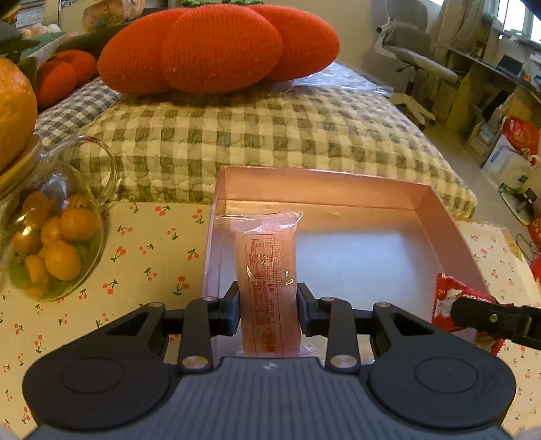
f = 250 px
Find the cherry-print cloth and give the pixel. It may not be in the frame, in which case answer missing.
(152, 254)
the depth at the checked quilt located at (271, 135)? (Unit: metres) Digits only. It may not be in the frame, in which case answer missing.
0.262
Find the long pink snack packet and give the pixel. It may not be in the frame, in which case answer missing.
(267, 271)
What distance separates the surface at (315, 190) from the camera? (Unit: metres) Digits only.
0.265
